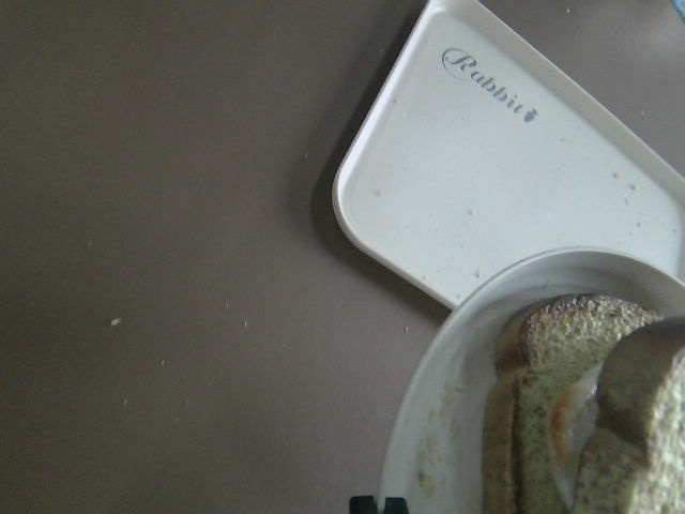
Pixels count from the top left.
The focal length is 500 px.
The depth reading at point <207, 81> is 11.0 in.
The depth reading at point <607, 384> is 5.6 in.
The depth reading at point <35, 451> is 8.1 in.
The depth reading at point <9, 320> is 8.4 in.
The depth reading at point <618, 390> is 5.4 in.
